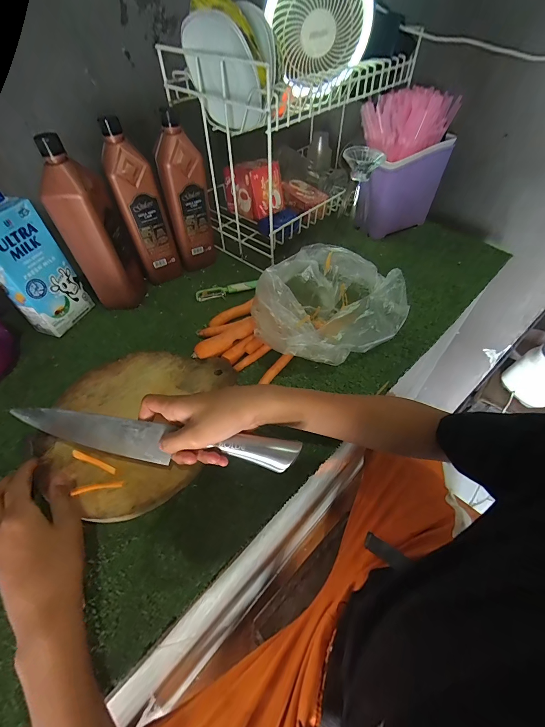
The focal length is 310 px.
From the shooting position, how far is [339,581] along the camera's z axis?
49.9 centimetres

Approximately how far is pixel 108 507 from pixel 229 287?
0.415 m

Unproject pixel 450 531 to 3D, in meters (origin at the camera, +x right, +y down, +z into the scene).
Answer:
(0.284, 0.268, 0.500)

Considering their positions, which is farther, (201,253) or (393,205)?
(393,205)

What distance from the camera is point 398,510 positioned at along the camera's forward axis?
0.545 metres

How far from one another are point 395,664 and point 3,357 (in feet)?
2.066

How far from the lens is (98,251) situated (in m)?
0.493

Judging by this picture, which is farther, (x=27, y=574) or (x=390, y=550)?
(x=390, y=550)

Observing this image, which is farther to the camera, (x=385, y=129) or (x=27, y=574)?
(x=385, y=129)

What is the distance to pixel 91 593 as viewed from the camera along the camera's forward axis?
1.034ft

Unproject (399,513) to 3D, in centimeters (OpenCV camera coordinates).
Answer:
(21.9, 25.9, 53.9)

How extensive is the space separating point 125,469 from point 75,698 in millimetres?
193

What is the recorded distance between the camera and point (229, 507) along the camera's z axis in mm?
369

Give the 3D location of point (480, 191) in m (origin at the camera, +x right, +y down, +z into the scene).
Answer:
(0.469, -0.387, 0.707)

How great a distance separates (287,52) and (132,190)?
372 millimetres

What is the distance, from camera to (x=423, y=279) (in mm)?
617

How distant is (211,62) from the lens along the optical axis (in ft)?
1.505

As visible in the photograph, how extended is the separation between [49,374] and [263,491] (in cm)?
38.3

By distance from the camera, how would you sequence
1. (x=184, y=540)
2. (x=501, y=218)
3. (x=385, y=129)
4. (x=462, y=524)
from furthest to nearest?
(x=501, y=218) → (x=385, y=129) → (x=462, y=524) → (x=184, y=540)

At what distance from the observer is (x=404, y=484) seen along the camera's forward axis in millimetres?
578

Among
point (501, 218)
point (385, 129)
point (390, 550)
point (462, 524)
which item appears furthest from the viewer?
point (501, 218)

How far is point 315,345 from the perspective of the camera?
41.1 centimetres

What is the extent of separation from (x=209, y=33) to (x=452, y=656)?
2.518 ft
